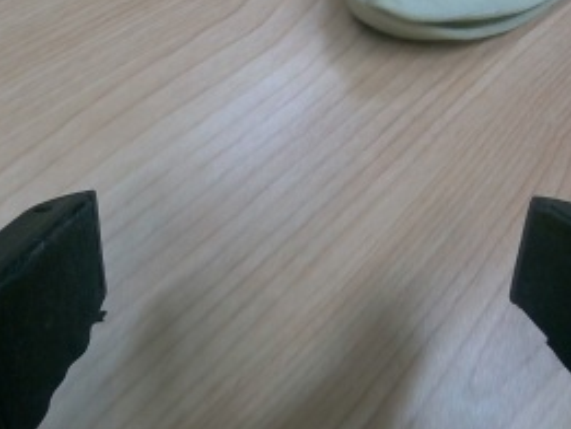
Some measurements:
| point (458, 33) z-depth | 0.151 meters |
| camera depth of point (545, 265) | 0.089 meters |
| real distance point (458, 33) to point (545, 265) | 0.091 meters |
| viewer distance to point (182, 119) | 0.138 meters |
